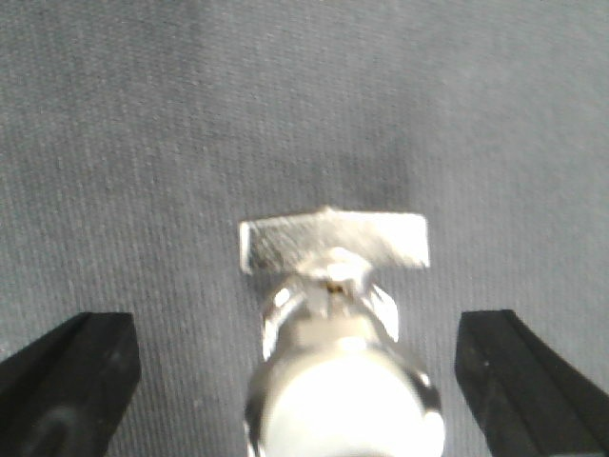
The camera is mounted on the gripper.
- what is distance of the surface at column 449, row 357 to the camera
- 17.0 cm
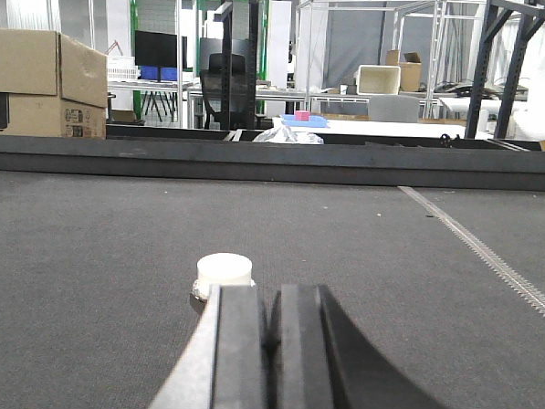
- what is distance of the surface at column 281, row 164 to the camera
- 99.9 cm
